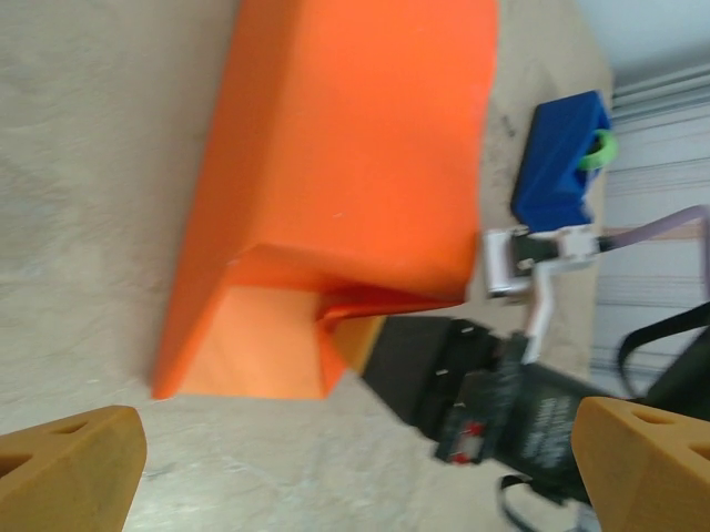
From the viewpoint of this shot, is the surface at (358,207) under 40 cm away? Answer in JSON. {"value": true}
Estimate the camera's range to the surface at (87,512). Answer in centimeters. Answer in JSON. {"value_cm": 8}
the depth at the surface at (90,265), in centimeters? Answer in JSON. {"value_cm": 19}
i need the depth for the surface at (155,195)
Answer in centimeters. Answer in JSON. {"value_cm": 21}
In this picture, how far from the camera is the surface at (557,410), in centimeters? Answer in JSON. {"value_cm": 20}
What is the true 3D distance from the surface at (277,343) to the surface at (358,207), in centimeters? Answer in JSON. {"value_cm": 10}
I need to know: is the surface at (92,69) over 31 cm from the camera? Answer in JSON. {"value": false}
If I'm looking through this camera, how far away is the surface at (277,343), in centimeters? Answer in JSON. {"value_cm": 25}
